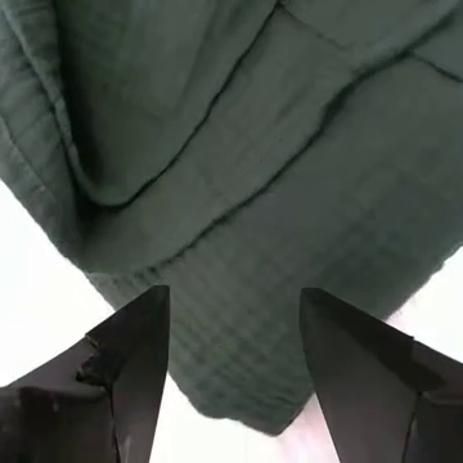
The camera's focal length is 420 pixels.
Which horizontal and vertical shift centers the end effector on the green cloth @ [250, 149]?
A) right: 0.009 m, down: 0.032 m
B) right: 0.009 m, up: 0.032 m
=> B
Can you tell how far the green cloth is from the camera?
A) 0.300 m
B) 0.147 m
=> B
